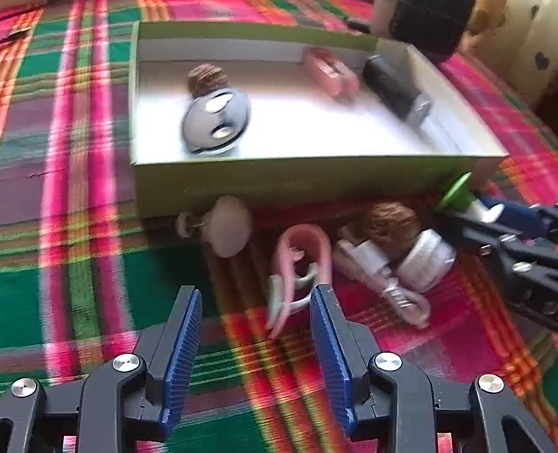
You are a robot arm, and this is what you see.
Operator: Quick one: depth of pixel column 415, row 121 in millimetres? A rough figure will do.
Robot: That's 247 mm.
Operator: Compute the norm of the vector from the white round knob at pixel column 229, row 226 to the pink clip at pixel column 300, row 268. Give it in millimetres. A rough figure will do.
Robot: About 36 mm.
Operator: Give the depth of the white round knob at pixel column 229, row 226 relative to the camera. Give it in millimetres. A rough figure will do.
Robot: Looks like 143 mm.
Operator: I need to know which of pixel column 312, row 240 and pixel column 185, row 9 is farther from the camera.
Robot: Pixel column 185, row 9 is farther.
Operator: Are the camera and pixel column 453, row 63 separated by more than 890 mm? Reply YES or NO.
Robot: NO
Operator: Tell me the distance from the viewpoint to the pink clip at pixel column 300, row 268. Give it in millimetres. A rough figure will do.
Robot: I'd estimate 152 mm.
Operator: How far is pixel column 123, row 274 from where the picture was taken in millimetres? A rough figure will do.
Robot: It's about 139 mm away.
